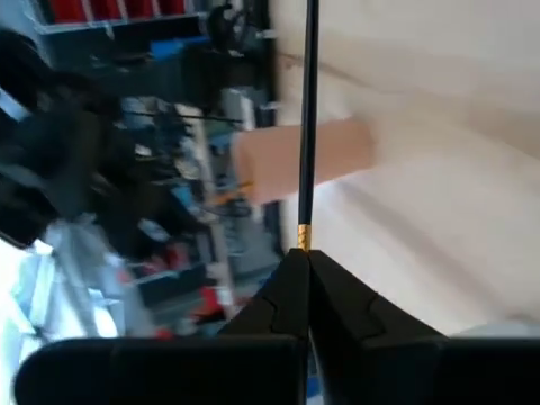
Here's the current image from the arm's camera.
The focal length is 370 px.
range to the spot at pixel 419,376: 3.9 centimeters.
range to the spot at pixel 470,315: 30.0 centimeters.
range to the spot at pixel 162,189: 28.5 centimeters.
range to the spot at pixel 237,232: 449.3 centimeters.
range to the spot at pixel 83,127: 23.1 centimeters.
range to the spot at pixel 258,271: 302.0 centimeters.
